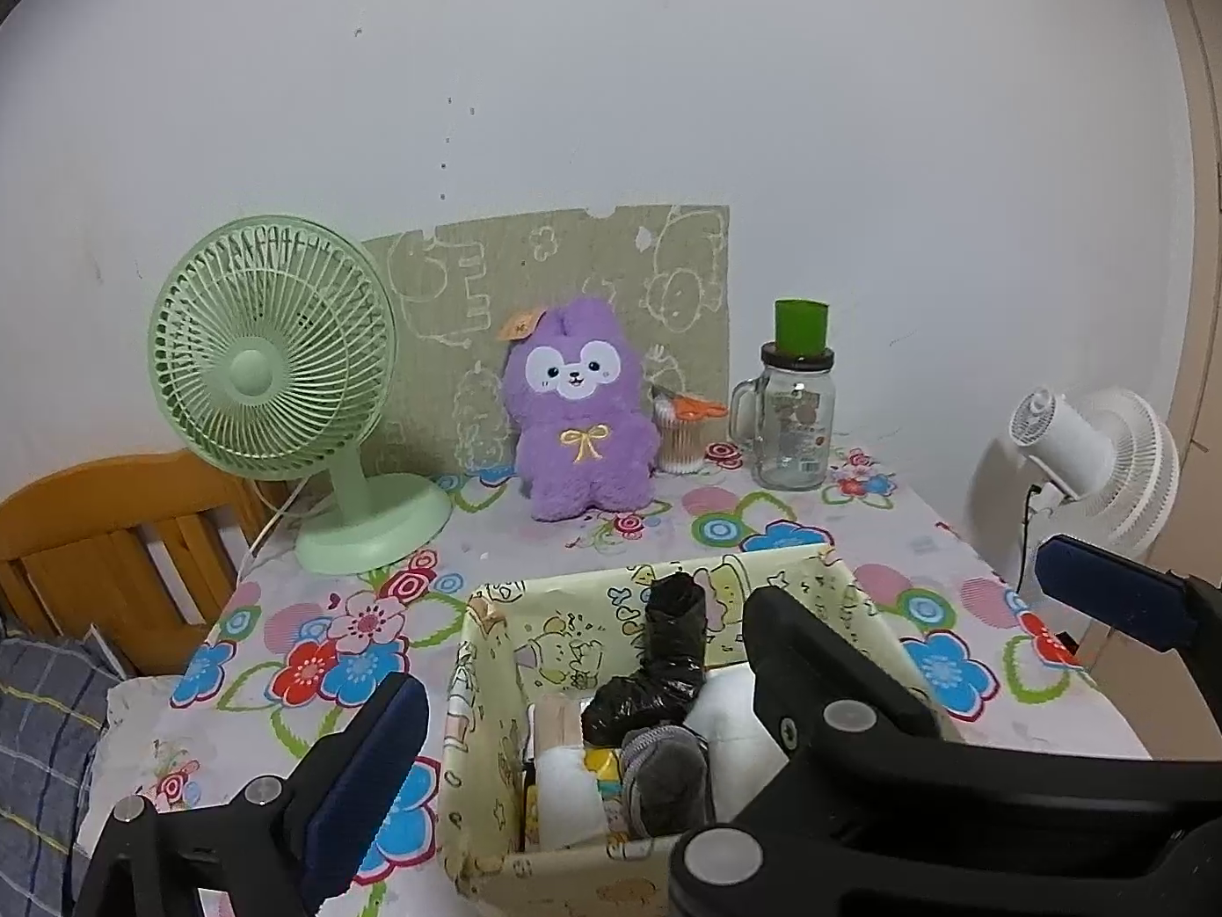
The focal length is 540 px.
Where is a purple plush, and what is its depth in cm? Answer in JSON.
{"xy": [589, 443], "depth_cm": 48.2}
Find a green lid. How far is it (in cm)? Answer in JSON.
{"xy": [799, 320], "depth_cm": 45.3}
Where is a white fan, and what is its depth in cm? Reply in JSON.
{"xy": [1077, 443], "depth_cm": 52.4}
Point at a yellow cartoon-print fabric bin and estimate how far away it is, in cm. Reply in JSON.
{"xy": [560, 634], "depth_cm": 28.0}
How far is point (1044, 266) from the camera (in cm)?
56.6
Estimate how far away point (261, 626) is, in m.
0.39
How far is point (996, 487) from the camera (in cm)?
76.4
